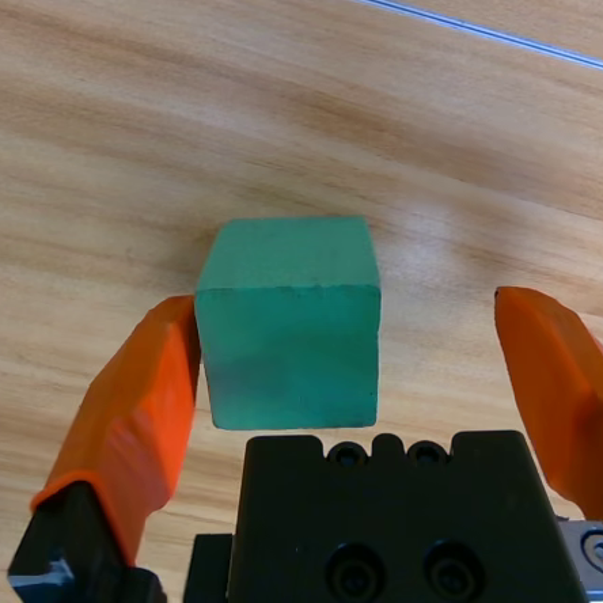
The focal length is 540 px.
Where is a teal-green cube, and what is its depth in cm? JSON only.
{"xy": [289, 319], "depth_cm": 11.7}
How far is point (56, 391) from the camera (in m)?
0.18
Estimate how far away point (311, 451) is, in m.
0.08
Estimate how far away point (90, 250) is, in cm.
15.3
